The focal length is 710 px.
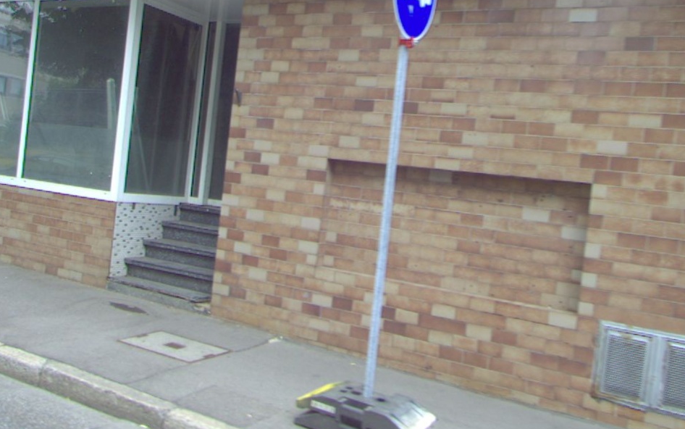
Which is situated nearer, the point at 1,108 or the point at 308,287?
the point at 308,287

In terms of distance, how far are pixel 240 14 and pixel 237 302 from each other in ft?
10.1

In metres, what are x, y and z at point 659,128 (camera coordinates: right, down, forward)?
(2.16, -0.57, 4.92)

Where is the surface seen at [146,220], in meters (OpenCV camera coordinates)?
(-2.16, 0.06, 7.85)

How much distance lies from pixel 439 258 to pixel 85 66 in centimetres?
774

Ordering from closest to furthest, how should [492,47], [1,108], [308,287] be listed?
[492,47], [308,287], [1,108]

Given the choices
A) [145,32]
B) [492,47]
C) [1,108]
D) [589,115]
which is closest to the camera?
[589,115]

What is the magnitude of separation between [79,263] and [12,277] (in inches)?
27.8

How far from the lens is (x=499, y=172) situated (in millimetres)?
5453

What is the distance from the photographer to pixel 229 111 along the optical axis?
8.30m

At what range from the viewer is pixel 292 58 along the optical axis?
6410 mm

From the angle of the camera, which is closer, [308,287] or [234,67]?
[308,287]

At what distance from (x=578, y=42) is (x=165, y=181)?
15.7ft

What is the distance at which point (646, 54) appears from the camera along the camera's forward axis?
4.98m

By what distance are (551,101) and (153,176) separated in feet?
16.2

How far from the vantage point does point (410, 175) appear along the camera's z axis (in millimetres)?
5936

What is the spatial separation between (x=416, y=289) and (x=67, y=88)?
24.9 ft

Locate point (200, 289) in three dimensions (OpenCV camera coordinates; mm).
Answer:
(-1434, 727, 7172)

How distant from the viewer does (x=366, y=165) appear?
6127mm

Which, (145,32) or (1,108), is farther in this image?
(1,108)

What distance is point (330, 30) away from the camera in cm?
620

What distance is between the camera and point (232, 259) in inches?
261

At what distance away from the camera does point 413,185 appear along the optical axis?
592 centimetres
